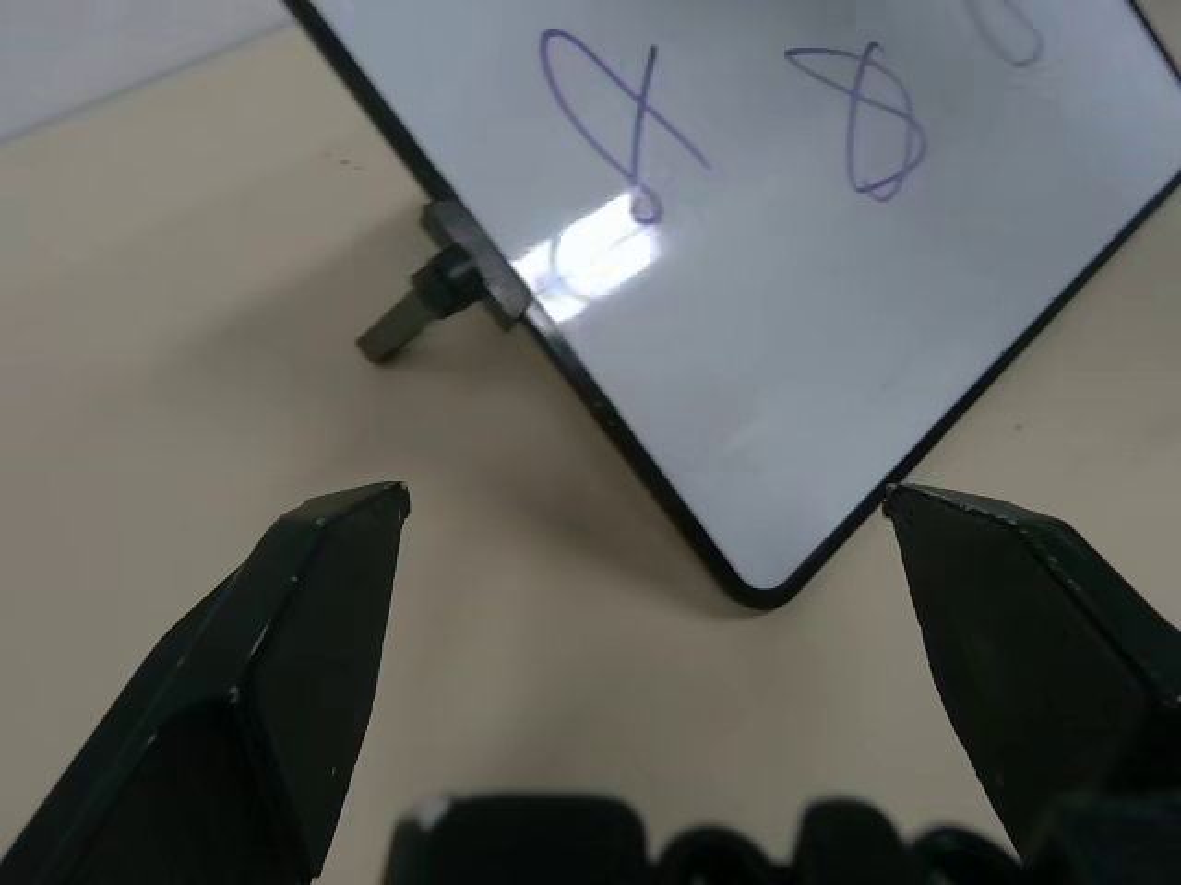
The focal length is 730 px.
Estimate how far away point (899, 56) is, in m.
0.221
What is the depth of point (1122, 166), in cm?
24.9
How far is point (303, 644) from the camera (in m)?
0.067
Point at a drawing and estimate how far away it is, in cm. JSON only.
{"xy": [882, 188], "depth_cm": 20.8}
